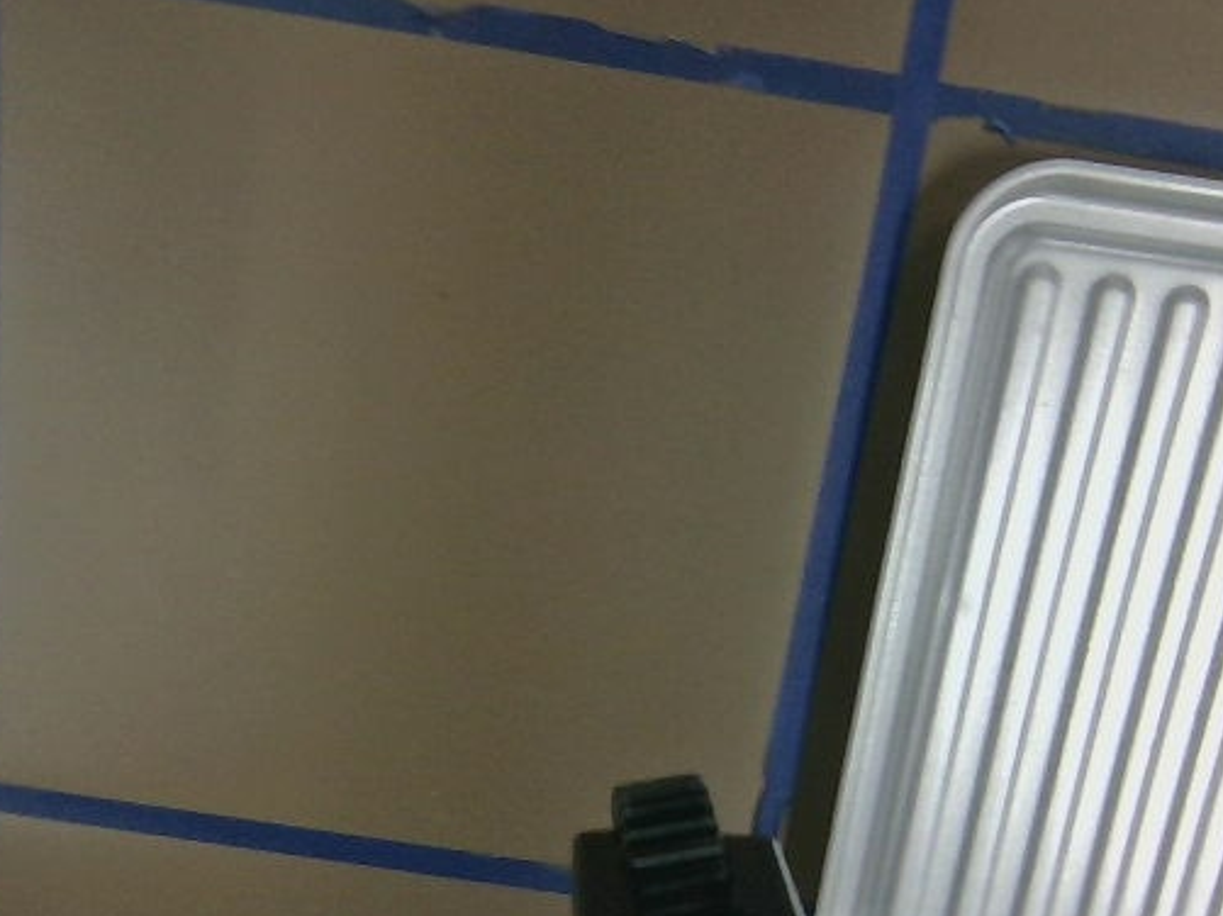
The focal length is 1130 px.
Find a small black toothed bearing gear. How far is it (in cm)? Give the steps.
Location: (666, 822)
Edge pixels: (630, 871), (723, 851)
Apparent size = sqrt((723 - 630)^2 + (871 - 851)^2) = 95 px
Actual size: about 1.3 cm
Distance from the camera = focal length * actual size / apparent size = 1130 * 1.3 / 95 = 15.5 cm
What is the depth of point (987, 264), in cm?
29.9
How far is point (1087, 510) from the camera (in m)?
0.316
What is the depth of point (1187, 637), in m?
0.325
